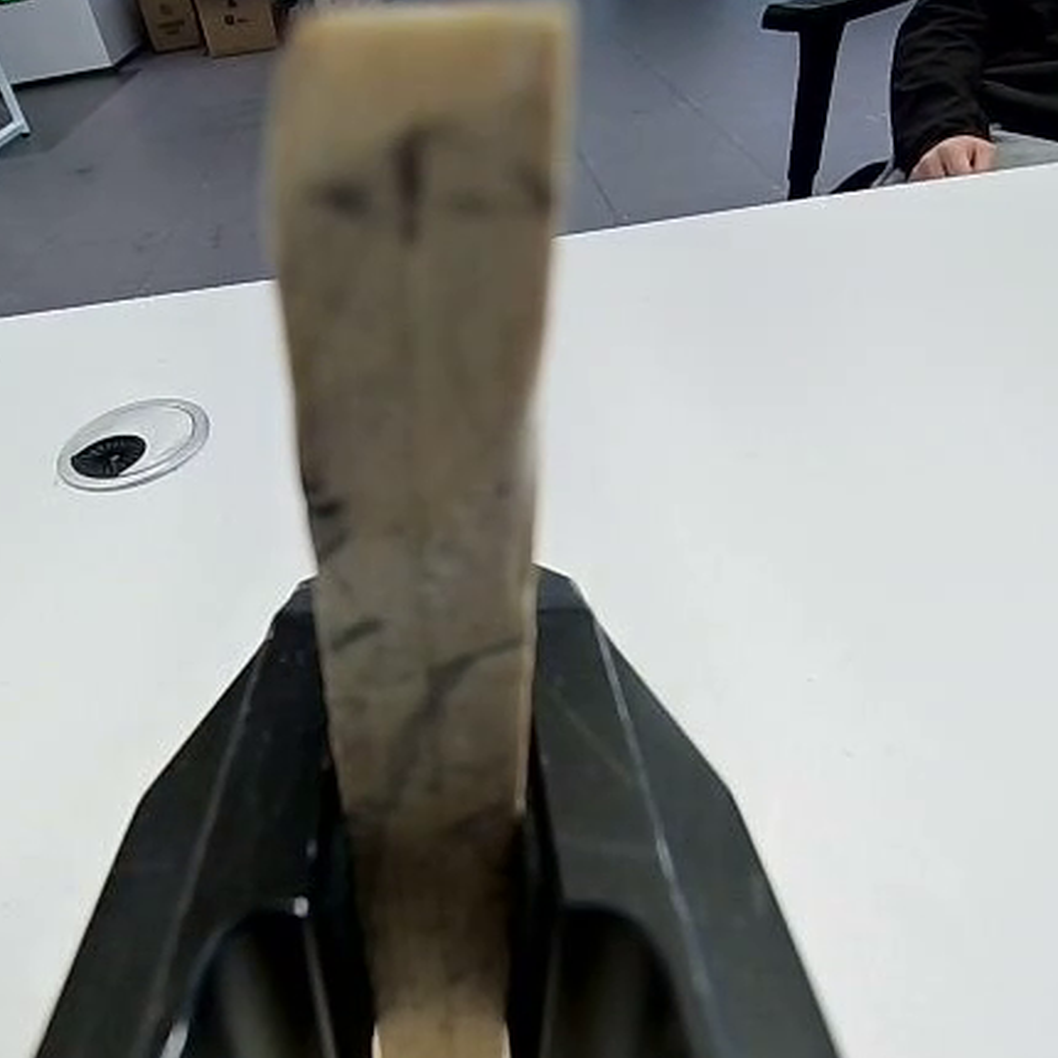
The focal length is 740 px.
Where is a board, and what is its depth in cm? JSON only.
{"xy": [417, 116], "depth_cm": 4.1}
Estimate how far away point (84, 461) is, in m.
0.286
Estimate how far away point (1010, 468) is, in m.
0.222
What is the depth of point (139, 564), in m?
0.241
